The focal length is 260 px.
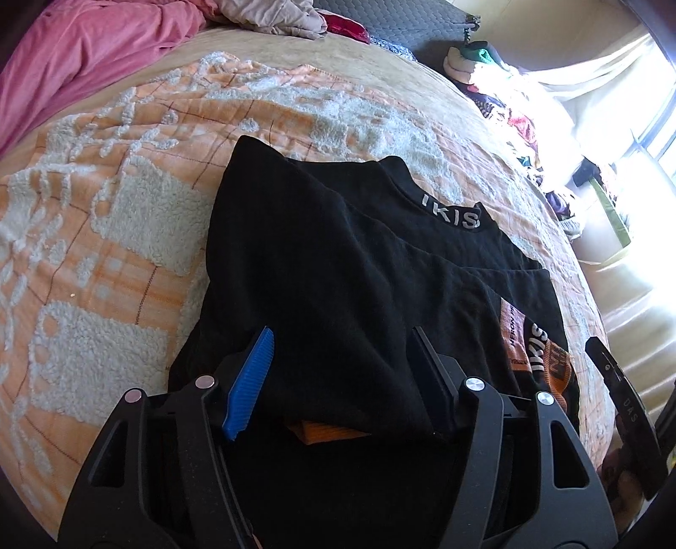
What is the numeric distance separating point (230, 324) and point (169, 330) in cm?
4.3

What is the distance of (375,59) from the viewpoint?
74.0 centimetres

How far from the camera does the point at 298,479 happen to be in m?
0.088

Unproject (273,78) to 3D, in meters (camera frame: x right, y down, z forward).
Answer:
(-0.093, -0.279, 0.297)

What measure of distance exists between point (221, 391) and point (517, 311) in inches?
9.85

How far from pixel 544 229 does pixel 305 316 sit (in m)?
0.561

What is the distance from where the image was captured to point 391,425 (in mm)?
104

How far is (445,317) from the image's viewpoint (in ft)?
0.530

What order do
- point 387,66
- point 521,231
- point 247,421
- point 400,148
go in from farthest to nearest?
point 387,66 → point 521,231 → point 400,148 → point 247,421

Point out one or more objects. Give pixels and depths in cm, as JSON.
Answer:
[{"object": "folded sleeve", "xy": [338, 295], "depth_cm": 12.8}]

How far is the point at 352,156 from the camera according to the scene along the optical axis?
0.258 meters

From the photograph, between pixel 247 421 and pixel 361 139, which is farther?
pixel 361 139

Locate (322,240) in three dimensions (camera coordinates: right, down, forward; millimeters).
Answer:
(-8, -16, 141)

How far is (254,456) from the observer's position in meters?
0.088

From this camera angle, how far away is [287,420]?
0.329 ft

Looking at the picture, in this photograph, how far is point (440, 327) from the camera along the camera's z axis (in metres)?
0.156

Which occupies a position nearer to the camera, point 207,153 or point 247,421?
point 247,421

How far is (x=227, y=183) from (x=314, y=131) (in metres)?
0.149
